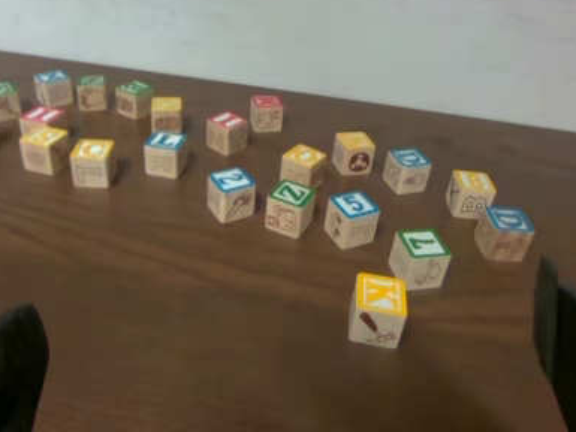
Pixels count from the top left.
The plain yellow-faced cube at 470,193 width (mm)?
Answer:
40
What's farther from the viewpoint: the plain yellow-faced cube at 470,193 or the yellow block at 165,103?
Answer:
yellow block
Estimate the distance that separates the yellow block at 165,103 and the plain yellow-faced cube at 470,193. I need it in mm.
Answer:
302
